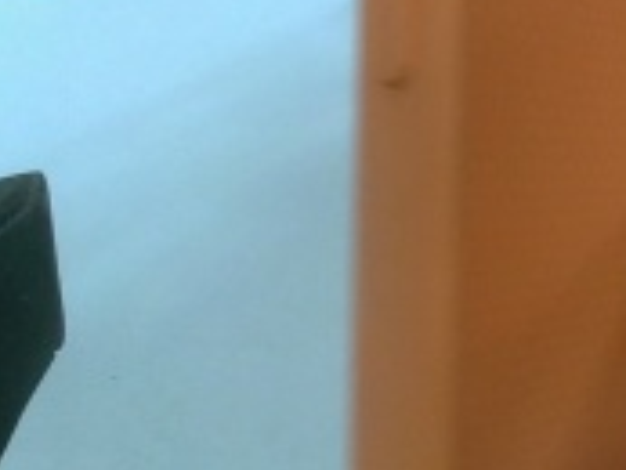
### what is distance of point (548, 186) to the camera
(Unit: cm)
roughly 8.1 cm

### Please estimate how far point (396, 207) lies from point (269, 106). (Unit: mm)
roughly 232 mm

